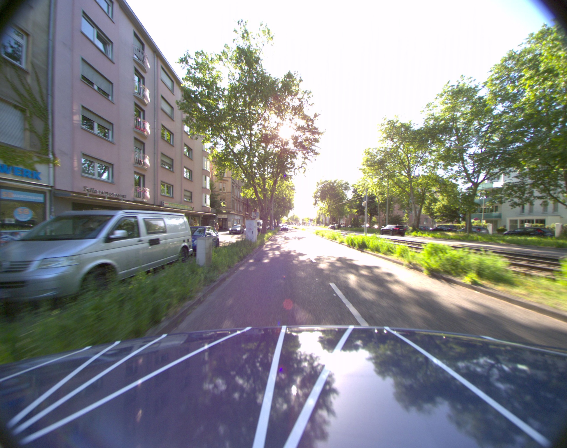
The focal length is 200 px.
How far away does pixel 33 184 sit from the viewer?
31.6 feet

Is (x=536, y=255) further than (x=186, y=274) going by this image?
Yes

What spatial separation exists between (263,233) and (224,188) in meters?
30.7

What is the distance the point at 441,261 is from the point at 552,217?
42.0 metres

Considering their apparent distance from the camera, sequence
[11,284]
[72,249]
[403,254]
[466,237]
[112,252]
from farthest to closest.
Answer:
[466,237], [403,254], [112,252], [72,249], [11,284]

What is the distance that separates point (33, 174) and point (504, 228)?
5448 centimetres

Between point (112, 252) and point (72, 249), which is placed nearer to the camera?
point (72, 249)

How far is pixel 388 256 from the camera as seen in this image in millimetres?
8836

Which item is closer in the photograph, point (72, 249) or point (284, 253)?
point (72, 249)

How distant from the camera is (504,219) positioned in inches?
1447

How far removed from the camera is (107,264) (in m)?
4.28

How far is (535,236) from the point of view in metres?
19.0

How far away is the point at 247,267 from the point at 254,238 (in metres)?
6.41

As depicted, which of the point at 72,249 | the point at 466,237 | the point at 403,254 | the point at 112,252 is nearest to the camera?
the point at 72,249

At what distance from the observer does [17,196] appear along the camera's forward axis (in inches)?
357

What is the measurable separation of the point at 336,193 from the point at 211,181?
39661 mm

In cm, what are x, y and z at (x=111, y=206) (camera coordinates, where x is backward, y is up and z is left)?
(-1404, 140, 1221)

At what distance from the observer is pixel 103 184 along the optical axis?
1316cm

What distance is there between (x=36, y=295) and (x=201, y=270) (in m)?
3.14

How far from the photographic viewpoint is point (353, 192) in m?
57.2

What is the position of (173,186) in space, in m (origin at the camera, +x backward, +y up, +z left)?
(-21.70, 4.37, 12.08)

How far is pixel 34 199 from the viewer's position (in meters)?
9.68

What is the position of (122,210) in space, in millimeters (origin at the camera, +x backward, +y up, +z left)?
(-14985, 1172, 12205)
